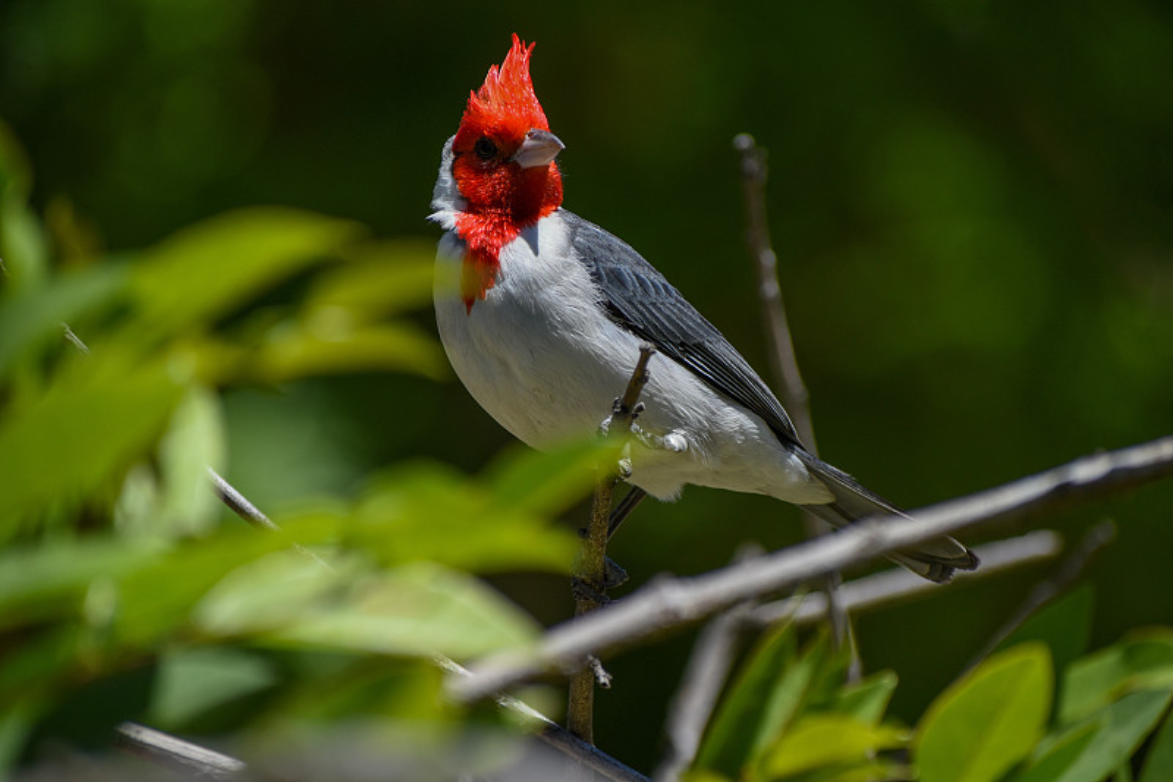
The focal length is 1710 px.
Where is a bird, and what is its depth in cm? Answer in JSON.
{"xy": [593, 329], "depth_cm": 40.3}
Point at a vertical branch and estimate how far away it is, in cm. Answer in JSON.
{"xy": [782, 349], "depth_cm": 38.2}
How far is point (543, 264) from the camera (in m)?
0.407
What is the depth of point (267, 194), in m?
0.543
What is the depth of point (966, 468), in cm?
54.8
